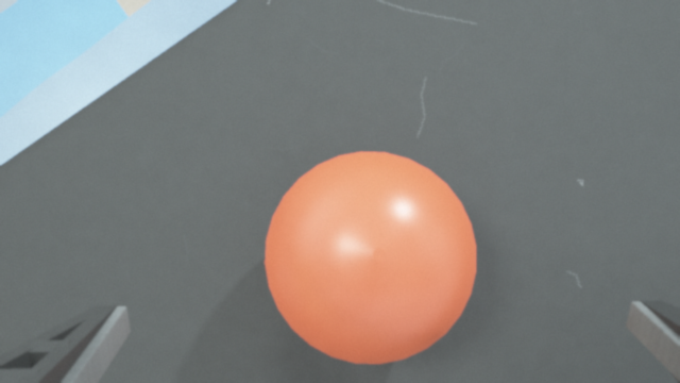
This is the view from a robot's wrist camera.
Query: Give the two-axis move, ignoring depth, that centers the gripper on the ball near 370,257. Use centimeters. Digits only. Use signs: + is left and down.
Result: [0.1, -0.6]
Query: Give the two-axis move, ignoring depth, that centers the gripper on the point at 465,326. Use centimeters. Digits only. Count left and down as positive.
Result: [-3.4, 3.9]
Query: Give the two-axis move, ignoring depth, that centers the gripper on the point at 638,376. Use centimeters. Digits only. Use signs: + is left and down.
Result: [-9.0, 5.4]
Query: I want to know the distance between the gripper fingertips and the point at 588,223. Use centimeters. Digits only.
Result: 10.3
